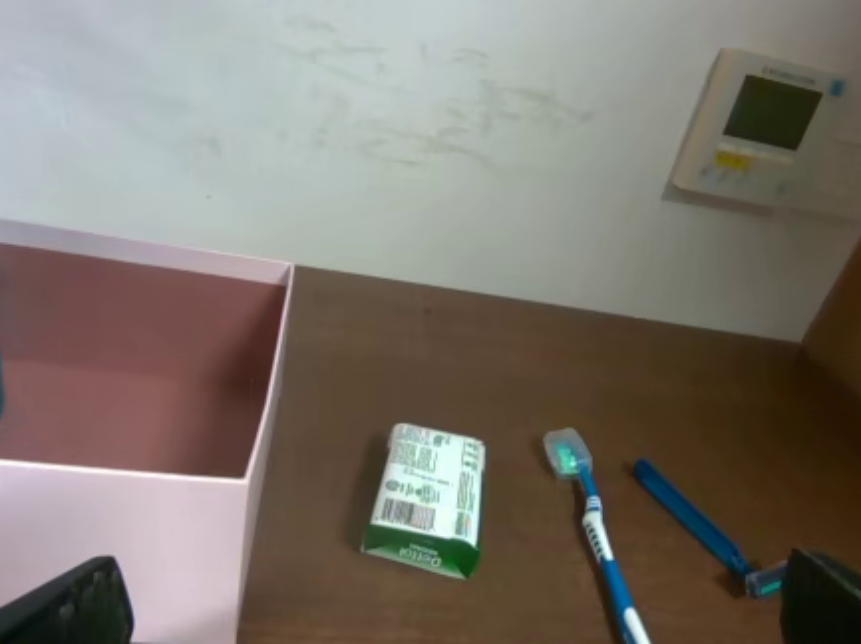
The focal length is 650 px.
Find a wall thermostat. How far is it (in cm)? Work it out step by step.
Position in the image: (764, 128)
Edges: (766, 206), (801, 67)
Apparent size = √((801 − 766)² + (206 − 67)²) = 143 px
True size ≈ 12.5 cm
Distance = focal length × true size ÷ apparent size = 650 × 12.5 ÷ 143 = 56.8 cm
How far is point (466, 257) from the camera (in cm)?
63.2
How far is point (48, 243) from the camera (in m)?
0.355
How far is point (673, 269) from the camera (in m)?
0.662
